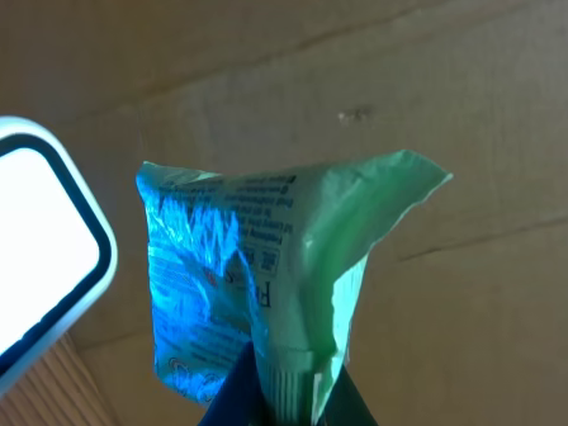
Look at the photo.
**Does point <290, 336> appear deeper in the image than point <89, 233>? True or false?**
false

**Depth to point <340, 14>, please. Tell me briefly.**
From where the picture was taken, point <340, 14> is about 224 millimeters away.

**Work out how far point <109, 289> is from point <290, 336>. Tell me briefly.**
Point <290, 336> lies at a distance from point <109, 289> of about 243 millimeters.

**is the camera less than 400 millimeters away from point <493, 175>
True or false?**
true

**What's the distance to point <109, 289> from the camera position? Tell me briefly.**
The estimated depth of point <109, 289> from the camera is 280 millimeters.

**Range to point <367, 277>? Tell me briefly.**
The z-distance from the camera to point <367, 277> is 263 millimeters.

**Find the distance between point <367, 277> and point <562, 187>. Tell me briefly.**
The actual distance between point <367, 277> and point <562, 187> is close to 128 millimeters.

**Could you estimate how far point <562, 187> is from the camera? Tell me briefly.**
Point <562, 187> has a depth from the camera of 239 millimeters.

